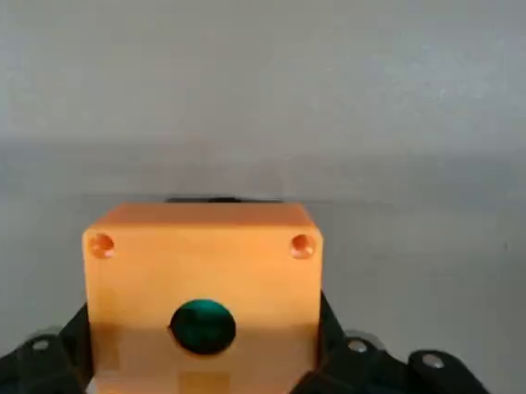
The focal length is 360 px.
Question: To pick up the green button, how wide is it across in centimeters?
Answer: 2.1

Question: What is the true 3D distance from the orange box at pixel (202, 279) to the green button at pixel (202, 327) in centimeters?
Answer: 1.9

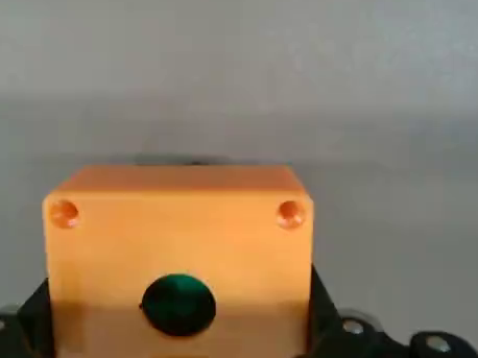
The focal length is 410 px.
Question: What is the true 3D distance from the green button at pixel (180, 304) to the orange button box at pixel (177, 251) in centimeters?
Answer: 1.8

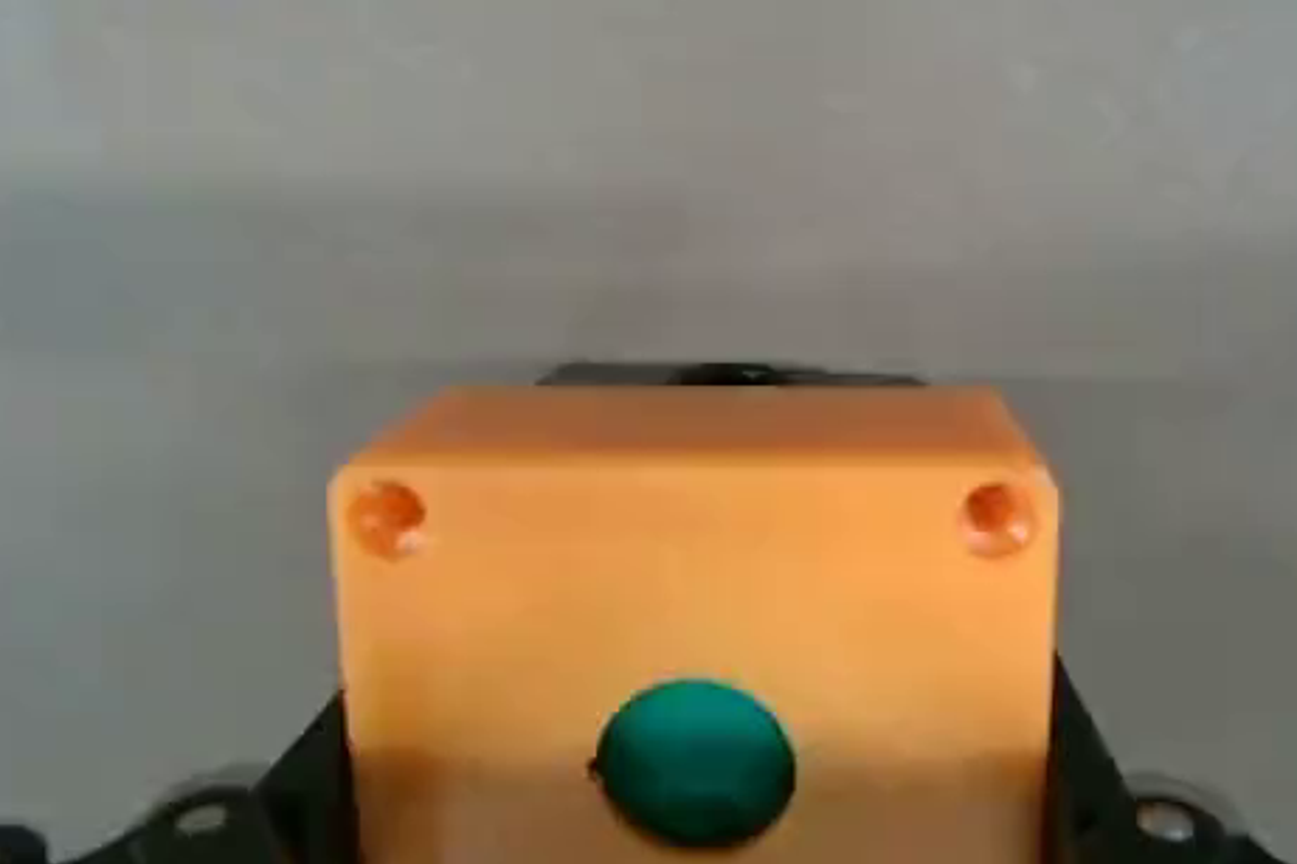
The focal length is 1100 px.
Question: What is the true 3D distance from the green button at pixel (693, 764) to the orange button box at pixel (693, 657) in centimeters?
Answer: 1.3

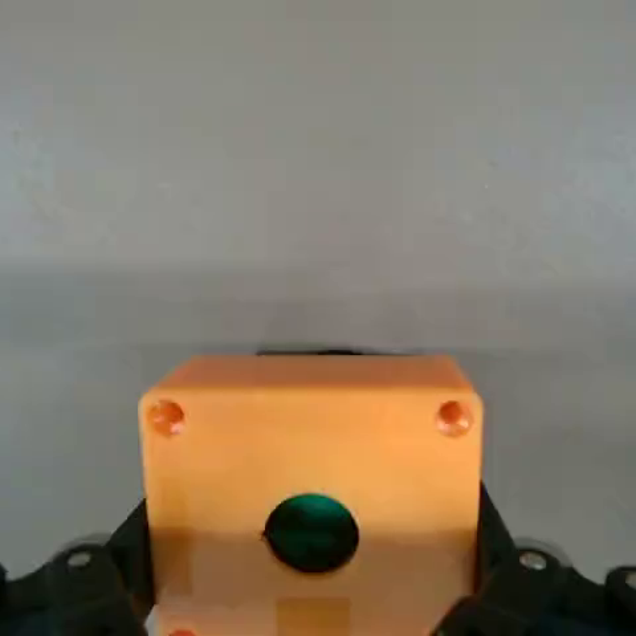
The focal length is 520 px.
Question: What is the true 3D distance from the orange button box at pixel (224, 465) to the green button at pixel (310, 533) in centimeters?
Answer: 2.6

